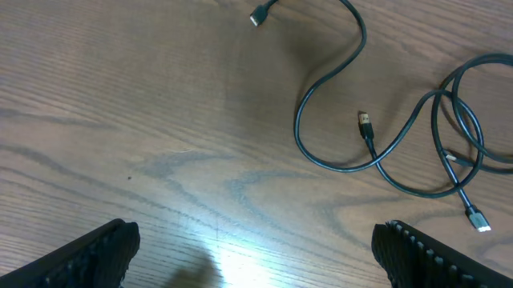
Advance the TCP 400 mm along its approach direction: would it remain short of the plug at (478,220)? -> no
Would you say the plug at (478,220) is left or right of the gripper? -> right
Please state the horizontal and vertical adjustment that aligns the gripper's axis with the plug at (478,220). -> right 267 mm, down 148 mm
